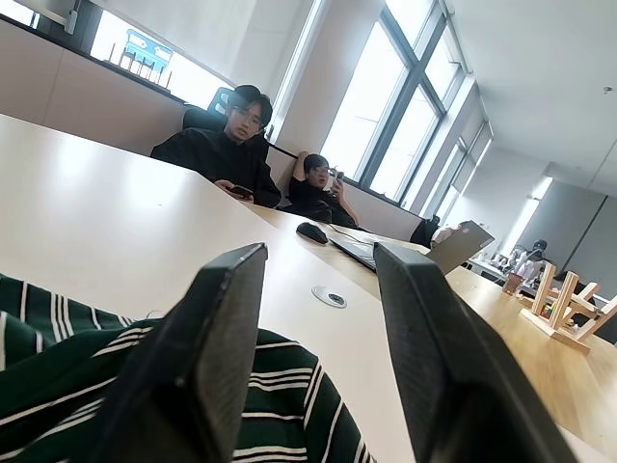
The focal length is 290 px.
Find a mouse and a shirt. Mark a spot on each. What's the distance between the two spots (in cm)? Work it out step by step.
Mouse: at (310, 232), depth: about 87.5 cm
Shirt: at (67, 367), depth: about 15.9 cm
Offset in the image plane: about 16.1 cm
Depth offset = 87.5 - 15.9 = 71.6 cm
Total distance = sqrt(offset in the image plane^2 + depth offset^2) = sqrt(16.1^2 + 71.6^2) = 73.4 cm
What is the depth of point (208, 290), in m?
0.07
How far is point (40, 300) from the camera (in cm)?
20.2
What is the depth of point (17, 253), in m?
0.25
